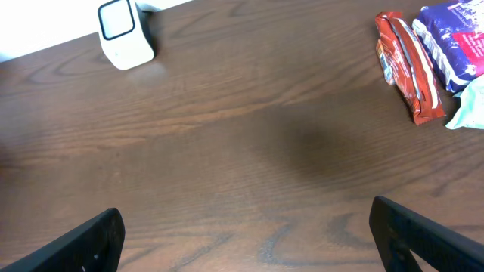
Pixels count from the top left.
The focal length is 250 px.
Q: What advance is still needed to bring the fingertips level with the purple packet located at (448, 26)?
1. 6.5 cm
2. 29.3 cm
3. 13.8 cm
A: 2. 29.3 cm
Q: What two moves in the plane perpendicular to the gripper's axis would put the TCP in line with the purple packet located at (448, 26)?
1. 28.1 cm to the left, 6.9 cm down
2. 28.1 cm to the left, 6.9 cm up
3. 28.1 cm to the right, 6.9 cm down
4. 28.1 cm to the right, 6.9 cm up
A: 4. 28.1 cm to the right, 6.9 cm up
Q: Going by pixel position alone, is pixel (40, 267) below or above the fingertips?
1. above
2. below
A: 2. below
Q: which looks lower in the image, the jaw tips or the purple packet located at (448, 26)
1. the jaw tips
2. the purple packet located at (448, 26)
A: 1. the jaw tips
